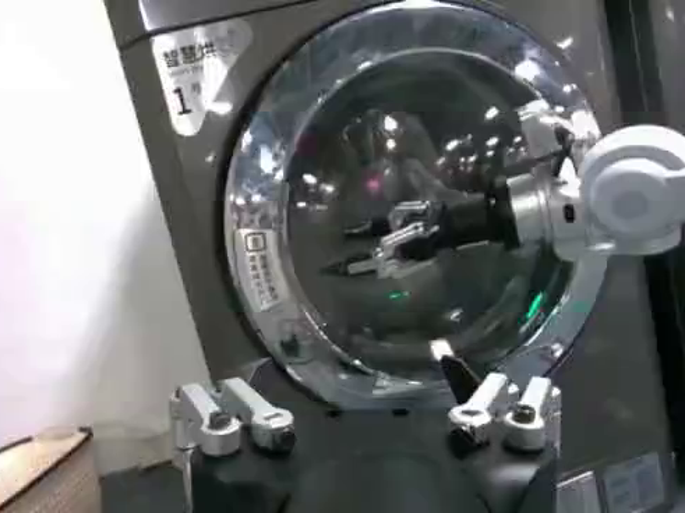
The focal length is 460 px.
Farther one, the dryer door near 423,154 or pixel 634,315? pixel 634,315
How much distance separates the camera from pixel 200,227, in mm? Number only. 580
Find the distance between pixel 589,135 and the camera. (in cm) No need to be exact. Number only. 65
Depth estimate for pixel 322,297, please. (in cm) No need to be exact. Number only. 63
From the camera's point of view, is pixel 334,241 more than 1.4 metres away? No
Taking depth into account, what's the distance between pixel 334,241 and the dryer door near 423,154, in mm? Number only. 175
